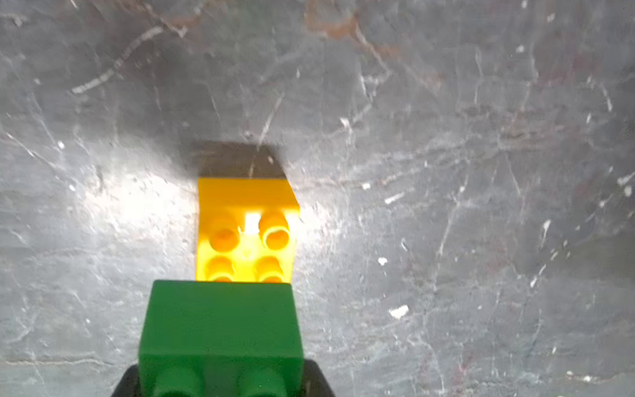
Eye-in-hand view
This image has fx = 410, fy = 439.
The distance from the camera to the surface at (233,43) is 11.8 cm.
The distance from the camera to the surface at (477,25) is 14.0 cm.
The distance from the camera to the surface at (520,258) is 19.3 cm.
